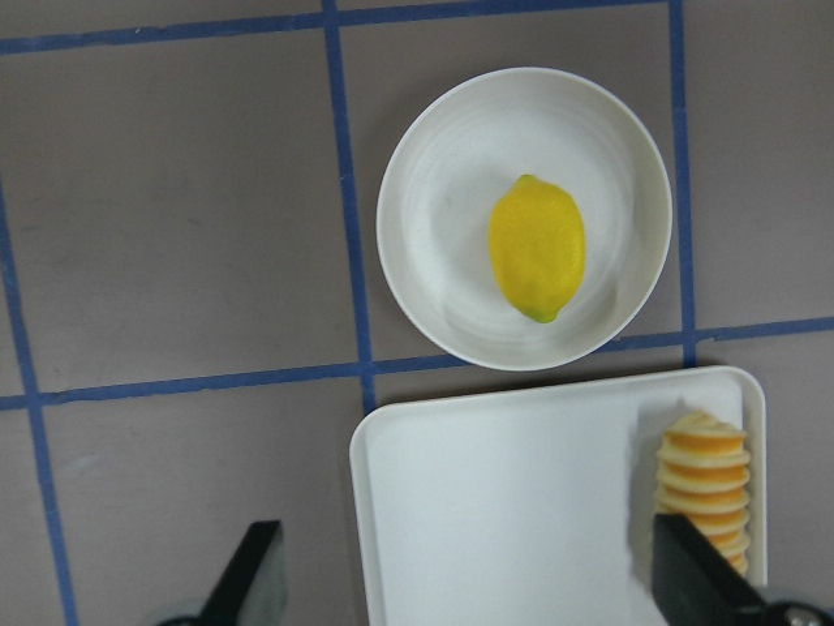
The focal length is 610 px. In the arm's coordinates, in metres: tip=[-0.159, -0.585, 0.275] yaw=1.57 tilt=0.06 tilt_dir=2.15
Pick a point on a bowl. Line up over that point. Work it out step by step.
Bowl: pixel (545, 123)
Going straight down, the gripper lands at: (418, 363)
Gap right in the image ≈ 0.091 m
Gap up in the image ≈ 0.165 m
Image right, in the arm's axes = (cos(yaw), sin(yaw)) = (cos(1.57), sin(1.57)) = (0.001, 1.000)
Image up, in the arm's axes = (-sin(yaw), cos(yaw)) = (-1.000, 0.001)
Move = gap right × image right + gap up × image up = 0.091 × (0.001, 1.000) + 0.165 × (-1.000, 0.001) = (-0.165, 0.091) m
Goal = tip + move = (-0.159, -0.585) + (-0.165, 0.091) = (-0.324, -0.494) m
Length of the move = √((-0.165)² + 0.091²) = 0.188 m
Already lined up (within 0.02 m)? 0.188 ≥ 0.02, so no
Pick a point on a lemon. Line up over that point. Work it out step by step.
Lemon: pixel (537, 231)
Going straight down, the gripper lands at: (418, 363)
Gap right in the image ≈ 0.073 m
Gap up in the image ≈ 0.090 m
Image right, in the arm's axes = (cos(yaw), sin(yaw)) = (cos(1.57), sin(1.57)) = (0.001, 1.000)
Image up, in the arm's axes = (-sin(yaw), cos(yaw)) = (-1.000, 0.001)
Move = gap right × image right + gap up × image up = 0.073 × (0.001, 1.000) + 0.090 × (-1.000, 0.001) = (-0.090, 0.073) m
Goal = tip + move = (-0.159, -0.585) + (-0.090, 0.073) = (-0.249, -0.512) m
Length of the move = √((-0.090)² + 0.073²) = 0.116 m
Already lined up (within 0.02 m)? 0.116 ≥ 0.02, so no
